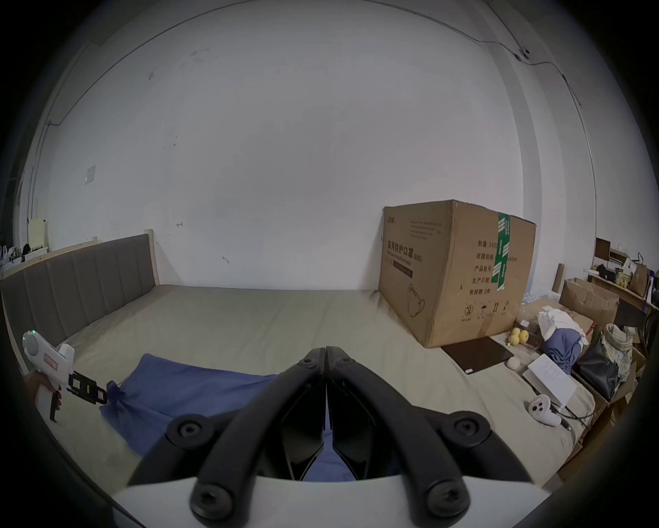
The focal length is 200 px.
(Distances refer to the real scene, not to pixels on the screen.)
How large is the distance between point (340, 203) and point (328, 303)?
53.9cm

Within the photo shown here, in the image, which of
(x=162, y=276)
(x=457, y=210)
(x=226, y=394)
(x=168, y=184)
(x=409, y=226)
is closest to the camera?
(x=226, y=394)

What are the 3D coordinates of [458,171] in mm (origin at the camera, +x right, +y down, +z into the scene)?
(872, -628, 1037)

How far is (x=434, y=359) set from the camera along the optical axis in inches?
20.50

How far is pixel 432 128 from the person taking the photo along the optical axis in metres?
0.96

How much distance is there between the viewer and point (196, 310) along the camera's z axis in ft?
2.48

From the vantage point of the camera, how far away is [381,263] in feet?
3.67

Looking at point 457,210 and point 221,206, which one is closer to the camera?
point 457,210

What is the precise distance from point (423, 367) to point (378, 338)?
0.20 m

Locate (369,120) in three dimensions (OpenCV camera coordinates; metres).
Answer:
(0.237, -0.850, 0.931)

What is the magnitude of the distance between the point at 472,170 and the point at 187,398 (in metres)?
1.84

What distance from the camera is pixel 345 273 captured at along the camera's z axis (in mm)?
1136

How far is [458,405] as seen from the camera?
1.077 feet

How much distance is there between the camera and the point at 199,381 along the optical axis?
0.38 meters

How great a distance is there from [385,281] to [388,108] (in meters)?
1.06

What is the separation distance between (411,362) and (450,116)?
1.52 meters

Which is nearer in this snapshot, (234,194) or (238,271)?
(234,194)

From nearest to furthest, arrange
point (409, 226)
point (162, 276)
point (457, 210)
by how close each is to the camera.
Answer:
point (457, 210), point (409, 226), point (162, 276)

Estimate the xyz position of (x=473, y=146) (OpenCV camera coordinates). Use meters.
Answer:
(1.050, -0.863, 0.992)

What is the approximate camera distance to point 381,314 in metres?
0.84

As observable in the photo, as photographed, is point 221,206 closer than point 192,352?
No

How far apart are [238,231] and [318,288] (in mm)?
573

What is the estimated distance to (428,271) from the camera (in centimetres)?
61.8
